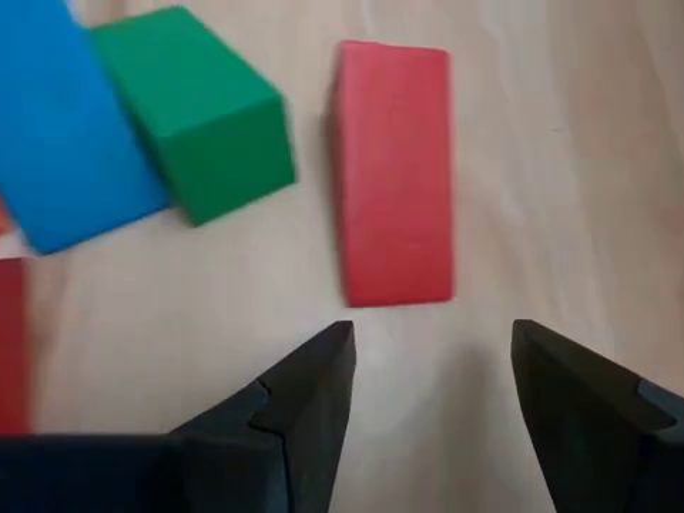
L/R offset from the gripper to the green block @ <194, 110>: Left by 53mm
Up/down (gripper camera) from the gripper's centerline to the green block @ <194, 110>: Up
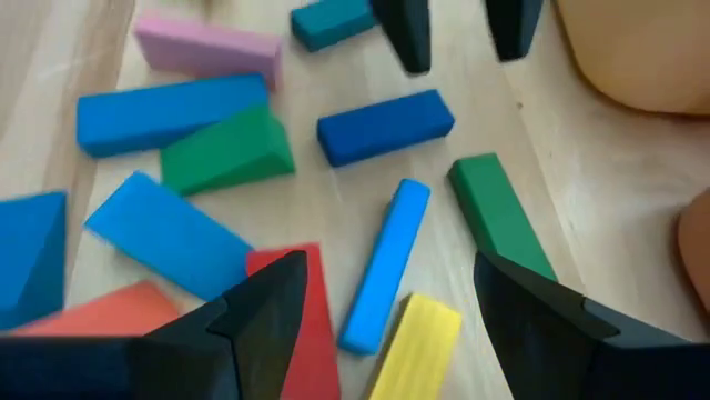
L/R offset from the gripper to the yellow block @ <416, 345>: Right by 13mm
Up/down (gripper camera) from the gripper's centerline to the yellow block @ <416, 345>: Down
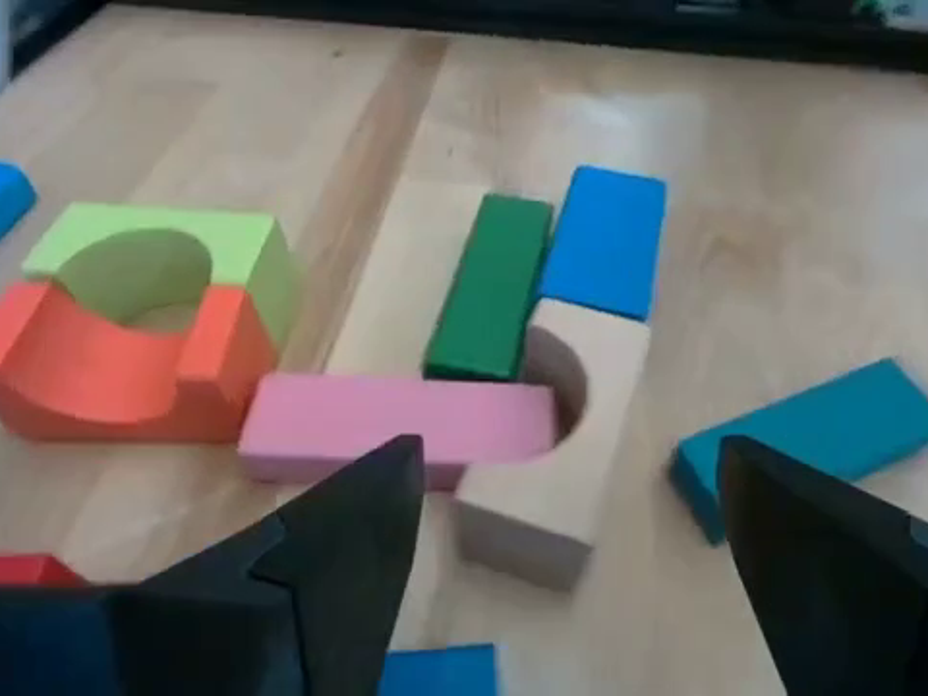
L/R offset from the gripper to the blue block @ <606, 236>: Right by 15mm
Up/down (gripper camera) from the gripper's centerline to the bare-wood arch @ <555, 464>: Down
